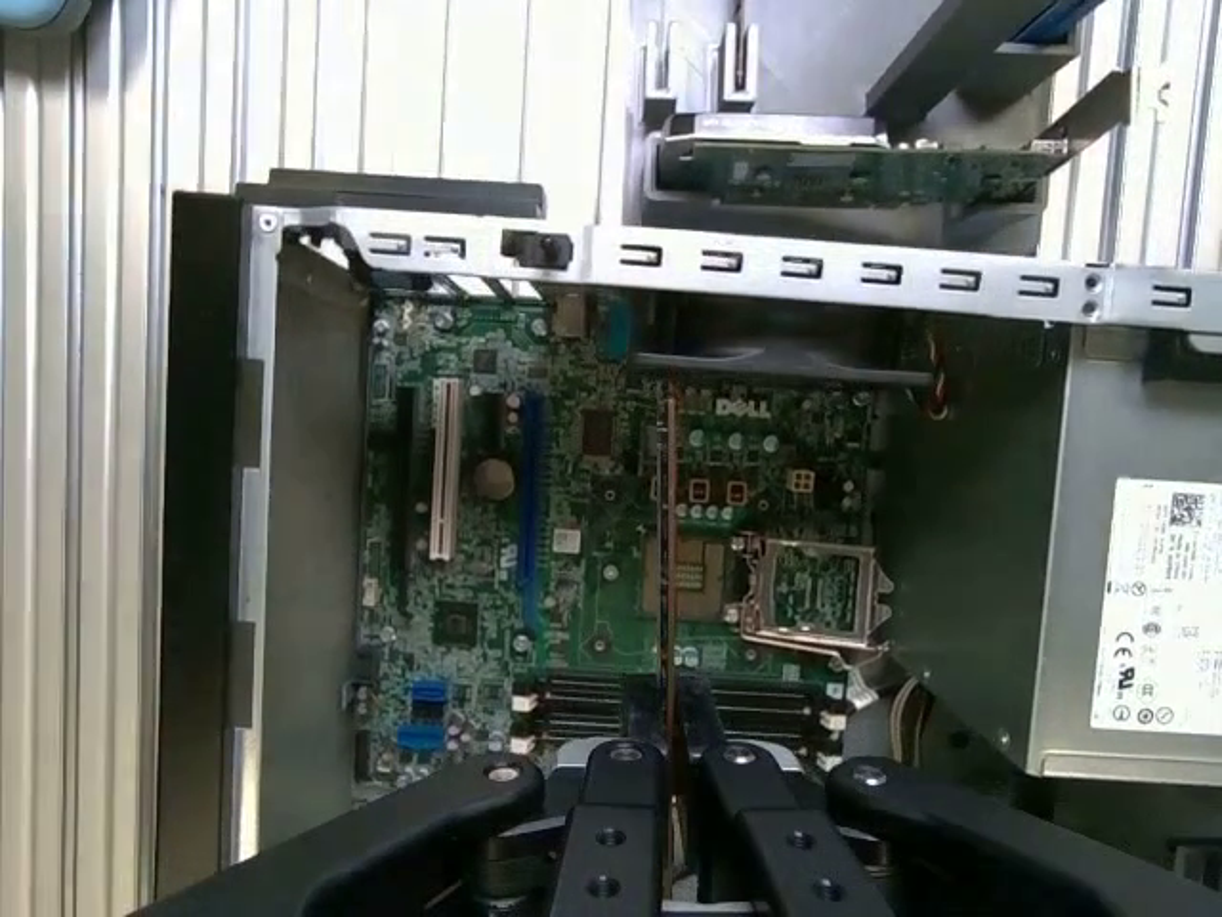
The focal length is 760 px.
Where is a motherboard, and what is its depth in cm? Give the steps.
Position in the image: (510, 574)
Edge pixels: (363, 546), (870, 557)
Apparent size = sqrt((870 - 363)^2 + (557 - 546)^2) = 507 px
Physical size: about 24.3 cm
Depth = focal length * physical size / apparent size = 760 * 24.3 / 507 = 36.4 cm
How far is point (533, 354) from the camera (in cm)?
36.5
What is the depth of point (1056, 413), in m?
0.228
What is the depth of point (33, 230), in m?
0.370
